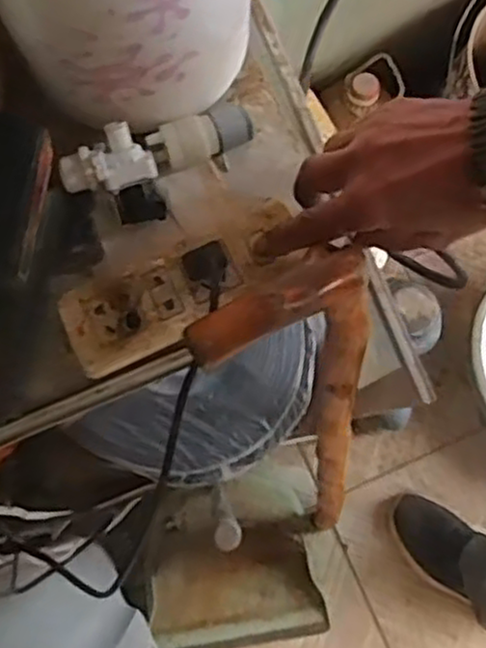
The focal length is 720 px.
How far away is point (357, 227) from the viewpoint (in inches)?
16.42

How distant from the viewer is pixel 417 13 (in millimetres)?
1102

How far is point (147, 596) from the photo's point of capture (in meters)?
1.19

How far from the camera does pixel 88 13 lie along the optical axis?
363 millimetres

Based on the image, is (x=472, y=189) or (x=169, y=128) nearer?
(x=472, y=189)

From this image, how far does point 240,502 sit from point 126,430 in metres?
0.31

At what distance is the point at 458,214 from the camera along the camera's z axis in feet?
1.30

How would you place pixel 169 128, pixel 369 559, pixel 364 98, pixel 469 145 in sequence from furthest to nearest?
pixel 369 559, pixel 364 98, pixel 169 128, pixel 469 145

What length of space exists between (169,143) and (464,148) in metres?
0.21

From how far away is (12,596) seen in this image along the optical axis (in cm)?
67.5

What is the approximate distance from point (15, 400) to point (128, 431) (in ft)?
1.56

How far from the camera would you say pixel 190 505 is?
117.0 centimetres

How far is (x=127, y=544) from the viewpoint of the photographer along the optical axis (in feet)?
3.79

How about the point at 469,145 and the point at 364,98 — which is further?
the point at 364,98

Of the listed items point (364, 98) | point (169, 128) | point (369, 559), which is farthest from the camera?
point (369, 559)

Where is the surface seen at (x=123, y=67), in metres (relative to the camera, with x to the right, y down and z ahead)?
(-0.073, -0.157, 0.414)

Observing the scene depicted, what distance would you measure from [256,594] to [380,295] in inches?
33.08

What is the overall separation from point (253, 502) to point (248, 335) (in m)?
0.82

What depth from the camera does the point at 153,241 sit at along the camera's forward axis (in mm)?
509

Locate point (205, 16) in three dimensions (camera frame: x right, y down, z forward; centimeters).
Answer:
(-2.6, -21.7, 47.5)

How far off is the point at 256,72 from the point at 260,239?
157 millimetres

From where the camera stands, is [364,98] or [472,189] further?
[364,98]

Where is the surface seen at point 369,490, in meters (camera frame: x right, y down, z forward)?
(0.205, 0.263, 1.268)
